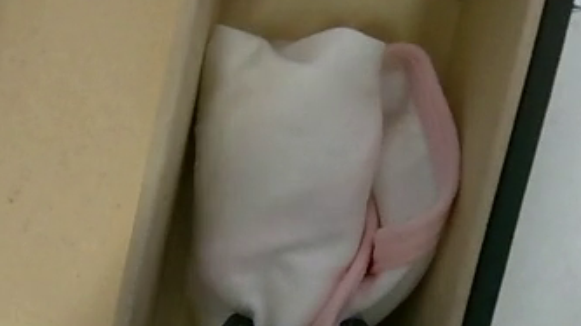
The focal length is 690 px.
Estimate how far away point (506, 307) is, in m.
0.174
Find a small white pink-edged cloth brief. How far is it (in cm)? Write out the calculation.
Pixel: (325, 133)
Edges: (192, 284), (410, 290)
Size in pixels = sqrt((410 - 192)**2 + (290 - 284)**2) = 218 px
Real size ~ 4.4 cm
Distance from the camera = focal length * real size / size in pixels = 690 * 4.4 / 218 = 13.9 cm
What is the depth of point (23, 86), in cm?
15.0
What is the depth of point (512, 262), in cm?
17.2
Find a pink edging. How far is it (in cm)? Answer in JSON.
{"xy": [391, 246], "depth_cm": 13.5}
